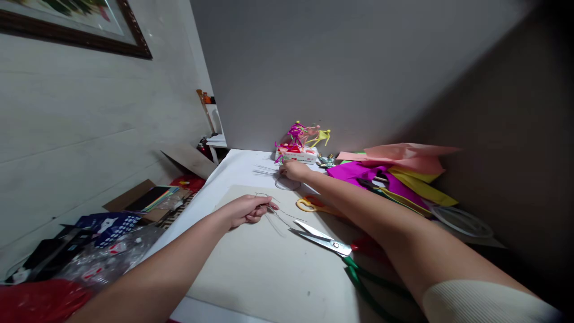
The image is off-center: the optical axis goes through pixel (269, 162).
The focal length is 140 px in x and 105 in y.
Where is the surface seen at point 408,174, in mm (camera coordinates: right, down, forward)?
(423, 50, 424)

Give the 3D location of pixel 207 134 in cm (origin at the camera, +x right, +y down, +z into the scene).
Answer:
(-88.8, -51.6, 197.1)

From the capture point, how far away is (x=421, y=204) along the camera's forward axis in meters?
0.375

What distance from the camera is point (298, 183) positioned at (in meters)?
0.467

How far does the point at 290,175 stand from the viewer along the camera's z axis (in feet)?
1.376

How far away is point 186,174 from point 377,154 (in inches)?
66.46

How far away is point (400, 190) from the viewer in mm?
414

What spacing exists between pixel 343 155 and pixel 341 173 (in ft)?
0.427

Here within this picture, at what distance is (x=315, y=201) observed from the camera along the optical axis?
14.20 inches

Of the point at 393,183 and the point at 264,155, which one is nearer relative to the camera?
the point at 393,183

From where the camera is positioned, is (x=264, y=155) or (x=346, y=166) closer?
(x=346, y=166)

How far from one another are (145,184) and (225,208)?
4.449ft

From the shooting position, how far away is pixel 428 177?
41.4 cm

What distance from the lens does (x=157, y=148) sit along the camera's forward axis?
4.142 feet

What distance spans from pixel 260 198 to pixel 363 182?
34.7cm

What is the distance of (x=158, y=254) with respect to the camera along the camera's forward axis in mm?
204

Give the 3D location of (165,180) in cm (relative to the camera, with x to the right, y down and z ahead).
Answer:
(-102.2, 24.8, 135.8)

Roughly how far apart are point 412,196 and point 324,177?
0.283 m

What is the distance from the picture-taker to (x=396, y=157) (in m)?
0.429

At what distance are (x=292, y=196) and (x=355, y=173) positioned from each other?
10.13 inches
